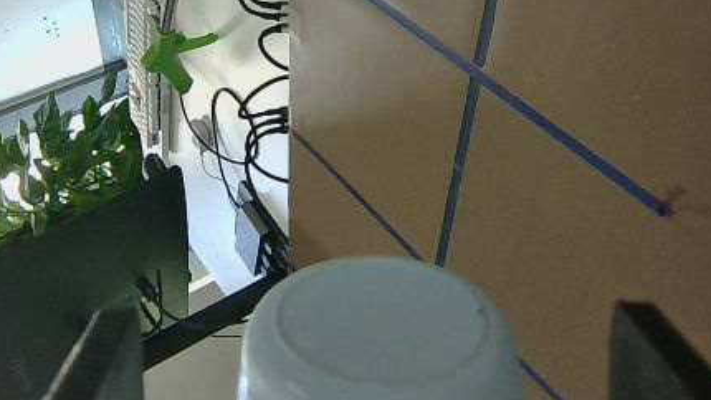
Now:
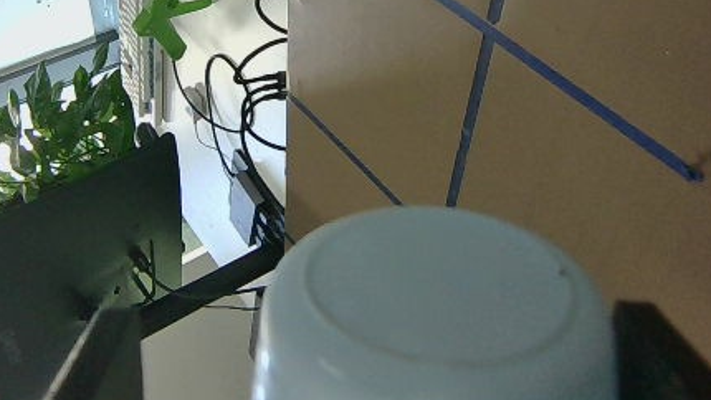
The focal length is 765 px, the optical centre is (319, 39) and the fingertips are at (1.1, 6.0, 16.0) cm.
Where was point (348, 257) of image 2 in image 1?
[312, 299]
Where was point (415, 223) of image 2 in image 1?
[369, 272]
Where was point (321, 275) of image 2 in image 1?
[289, 314]
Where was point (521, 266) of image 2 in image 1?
[447, 307]
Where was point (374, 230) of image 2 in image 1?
[335, 277]
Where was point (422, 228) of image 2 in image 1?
[374, 276]
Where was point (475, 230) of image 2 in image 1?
[415, 278]
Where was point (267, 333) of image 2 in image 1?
[245, 361]
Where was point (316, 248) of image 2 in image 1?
[287, 291]
